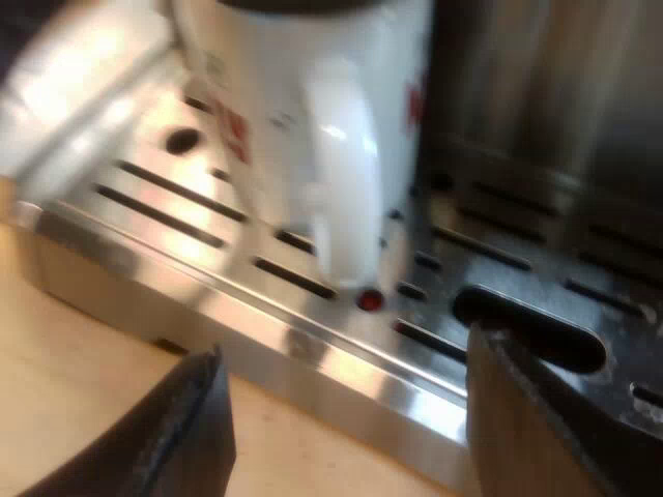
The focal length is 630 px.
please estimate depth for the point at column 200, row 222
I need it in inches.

About 10.9 inches from the camera.

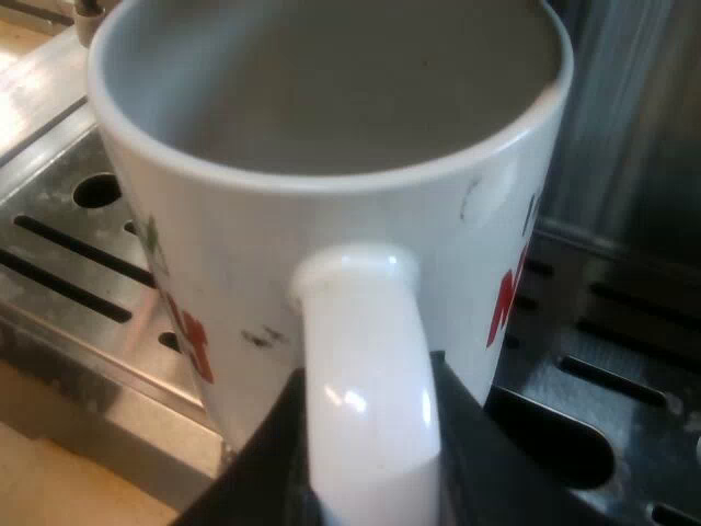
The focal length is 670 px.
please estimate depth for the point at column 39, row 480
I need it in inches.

About 9.1 inches from the camera.

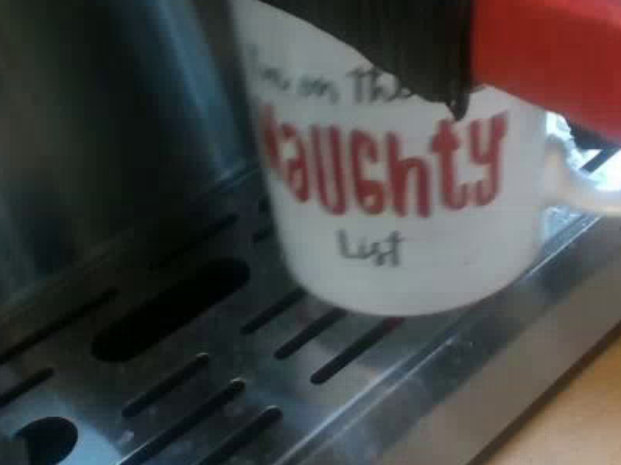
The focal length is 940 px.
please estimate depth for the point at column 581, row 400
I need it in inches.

About 12.2 inches from the camera.

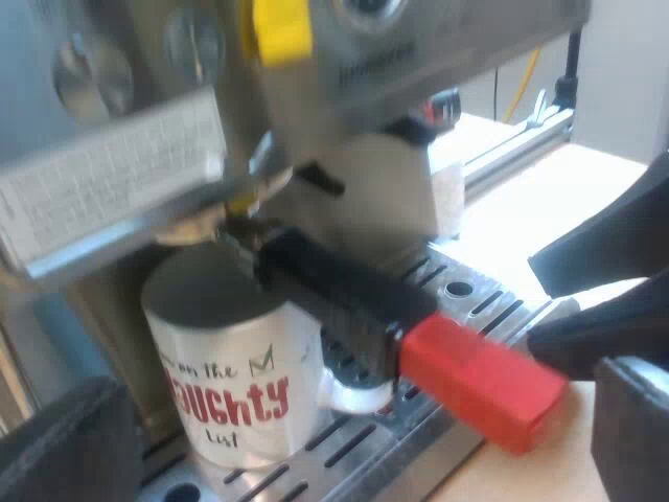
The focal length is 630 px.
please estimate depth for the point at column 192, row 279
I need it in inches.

About 11.9 inches from the camera.

